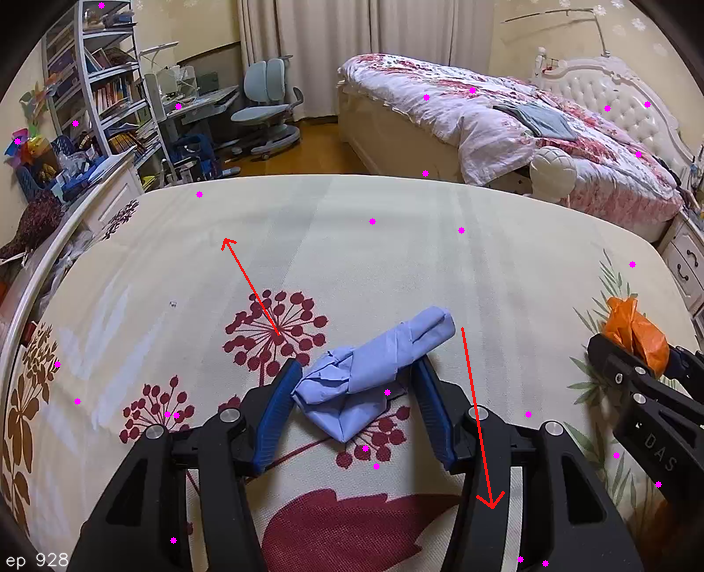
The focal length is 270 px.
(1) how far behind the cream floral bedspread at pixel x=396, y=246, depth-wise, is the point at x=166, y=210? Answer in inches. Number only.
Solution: 2.2
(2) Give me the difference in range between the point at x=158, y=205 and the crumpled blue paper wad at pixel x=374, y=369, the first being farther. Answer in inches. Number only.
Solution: 5.6
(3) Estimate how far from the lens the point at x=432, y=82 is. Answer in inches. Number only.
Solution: 27.8
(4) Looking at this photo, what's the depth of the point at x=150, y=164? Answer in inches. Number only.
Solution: 44.3
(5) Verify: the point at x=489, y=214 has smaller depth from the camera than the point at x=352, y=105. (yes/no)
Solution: Yes
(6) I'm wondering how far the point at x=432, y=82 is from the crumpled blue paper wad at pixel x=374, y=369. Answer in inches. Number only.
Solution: 40.4
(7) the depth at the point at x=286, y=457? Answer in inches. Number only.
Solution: 3.8
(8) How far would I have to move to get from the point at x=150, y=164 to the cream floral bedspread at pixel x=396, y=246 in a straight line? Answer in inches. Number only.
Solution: 67.9
